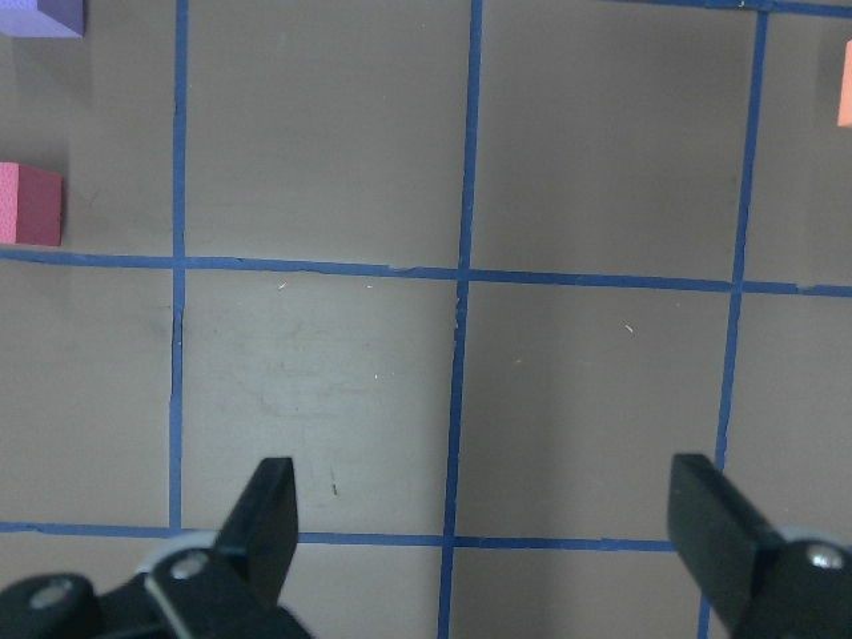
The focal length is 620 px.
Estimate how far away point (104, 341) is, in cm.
52.9
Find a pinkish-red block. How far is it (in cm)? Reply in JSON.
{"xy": [31, 192], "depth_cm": 49.2}
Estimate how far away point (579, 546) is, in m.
0.562
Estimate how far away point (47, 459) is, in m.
0.536
